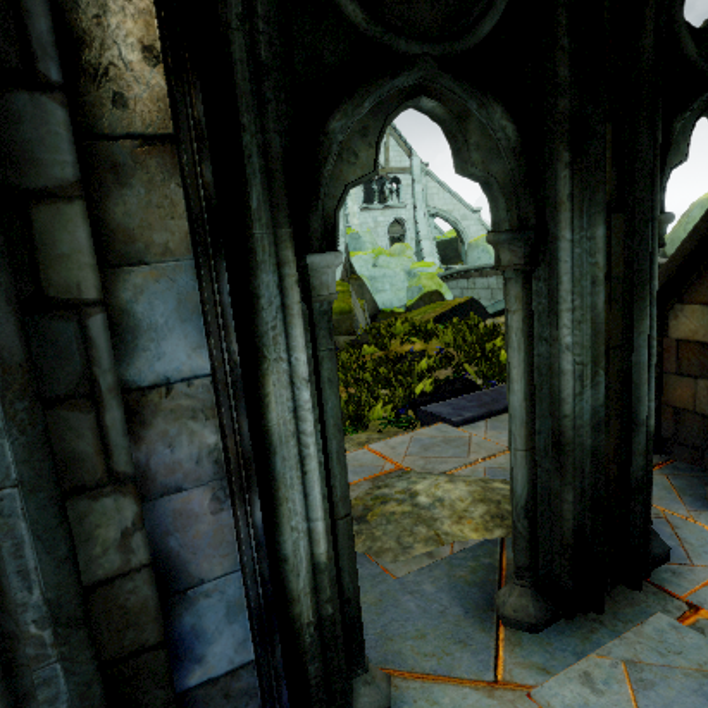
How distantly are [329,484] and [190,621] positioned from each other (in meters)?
0.84

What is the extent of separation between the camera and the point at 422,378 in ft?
28.3

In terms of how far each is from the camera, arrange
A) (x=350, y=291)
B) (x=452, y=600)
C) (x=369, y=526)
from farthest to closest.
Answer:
(x=350, y=291), (x=369, y=526), (x=452, y=600)

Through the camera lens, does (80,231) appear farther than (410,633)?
No

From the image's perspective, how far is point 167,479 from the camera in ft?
5.36

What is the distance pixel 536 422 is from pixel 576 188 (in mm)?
1222

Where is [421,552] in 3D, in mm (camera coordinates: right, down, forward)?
(475, 1420, 3982)

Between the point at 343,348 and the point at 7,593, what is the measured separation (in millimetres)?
10368

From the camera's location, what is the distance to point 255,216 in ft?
6.30

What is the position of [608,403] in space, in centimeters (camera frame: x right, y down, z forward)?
(143, 28, 318)

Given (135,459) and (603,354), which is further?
(603,354)

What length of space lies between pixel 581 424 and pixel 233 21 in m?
2.50

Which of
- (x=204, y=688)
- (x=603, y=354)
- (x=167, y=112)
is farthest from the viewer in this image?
(x=603, y=354)

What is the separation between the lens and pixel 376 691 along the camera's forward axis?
2.64 meters

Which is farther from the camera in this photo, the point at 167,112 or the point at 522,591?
the point at 522,591

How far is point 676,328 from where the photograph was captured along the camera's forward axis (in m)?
4.93

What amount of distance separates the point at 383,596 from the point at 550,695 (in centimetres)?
112

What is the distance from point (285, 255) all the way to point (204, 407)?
2.18 feet

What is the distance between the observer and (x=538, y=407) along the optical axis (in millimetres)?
3017

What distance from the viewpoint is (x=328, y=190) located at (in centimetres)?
221

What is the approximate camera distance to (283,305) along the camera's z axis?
205 cm

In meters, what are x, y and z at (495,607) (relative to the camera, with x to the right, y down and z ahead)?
(0.84, 1.52, 3.36)

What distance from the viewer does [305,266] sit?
2134mm
